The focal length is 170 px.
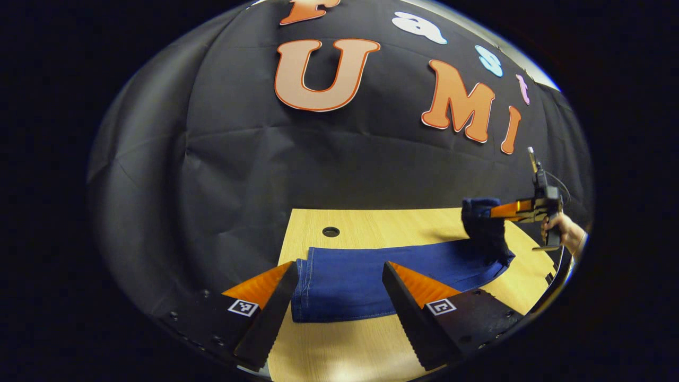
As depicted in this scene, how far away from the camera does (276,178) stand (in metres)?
0.55

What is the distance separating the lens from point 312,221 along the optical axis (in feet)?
1.92

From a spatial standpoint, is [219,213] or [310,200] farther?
[310,200]

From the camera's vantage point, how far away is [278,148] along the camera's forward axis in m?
0.51

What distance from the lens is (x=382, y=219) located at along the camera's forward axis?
0.63 meters

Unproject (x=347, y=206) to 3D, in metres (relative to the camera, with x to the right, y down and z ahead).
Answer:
(0.035, 0.053, 0.659)

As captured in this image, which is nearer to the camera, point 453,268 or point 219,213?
point 453,268

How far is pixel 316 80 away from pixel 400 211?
0.64 meters

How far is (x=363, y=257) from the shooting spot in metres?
0.42

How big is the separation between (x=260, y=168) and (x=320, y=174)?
0.21m

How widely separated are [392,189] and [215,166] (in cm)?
64.1

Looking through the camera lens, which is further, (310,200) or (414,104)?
(310,200)

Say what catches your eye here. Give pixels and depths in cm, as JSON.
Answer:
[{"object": "wooden table", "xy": [371, 225], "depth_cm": 58.8}, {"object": "cuffs", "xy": [304, 286], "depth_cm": 31.0}, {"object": "jeans", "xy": [371, 276], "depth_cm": 35.8}]

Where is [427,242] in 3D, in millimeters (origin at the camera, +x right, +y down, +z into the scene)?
(305, 186, 503)

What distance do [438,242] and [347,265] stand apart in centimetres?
34.6

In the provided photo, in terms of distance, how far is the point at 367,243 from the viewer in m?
0.49

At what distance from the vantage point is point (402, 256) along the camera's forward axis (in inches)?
16.86

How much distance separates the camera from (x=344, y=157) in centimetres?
53.4
